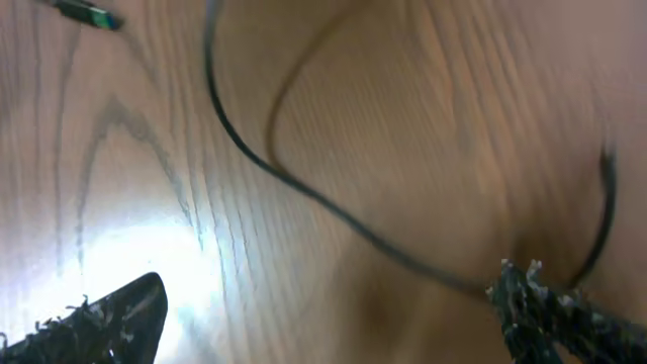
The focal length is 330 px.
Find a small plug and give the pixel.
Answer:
(86,12)

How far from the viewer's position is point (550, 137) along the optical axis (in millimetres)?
215

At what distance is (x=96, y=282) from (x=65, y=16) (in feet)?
0.64

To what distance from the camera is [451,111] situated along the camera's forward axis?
8.64 inches

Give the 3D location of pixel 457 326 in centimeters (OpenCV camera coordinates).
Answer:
(8.1, 8.7, 19.4)

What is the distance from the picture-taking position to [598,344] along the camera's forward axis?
2.34 inches

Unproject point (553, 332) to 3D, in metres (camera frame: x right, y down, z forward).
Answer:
(0.051, 0.033, 0.071)

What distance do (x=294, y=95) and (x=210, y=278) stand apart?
131 mm

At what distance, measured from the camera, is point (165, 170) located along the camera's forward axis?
0.22 meters

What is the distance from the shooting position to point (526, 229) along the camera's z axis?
0.668 ft

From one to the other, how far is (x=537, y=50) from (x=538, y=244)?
134mm

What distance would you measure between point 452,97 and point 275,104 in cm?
12.0

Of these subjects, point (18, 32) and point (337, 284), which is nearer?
point (337, 284)

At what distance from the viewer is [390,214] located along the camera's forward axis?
0.680ft

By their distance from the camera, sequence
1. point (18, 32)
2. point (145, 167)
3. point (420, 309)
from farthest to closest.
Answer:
point (18, 32) > point (145, 167) > point (420, 309)

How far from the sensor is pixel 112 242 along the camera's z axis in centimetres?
20.8

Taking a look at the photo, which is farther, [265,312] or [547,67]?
[547,67]

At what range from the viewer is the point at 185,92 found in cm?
22.6
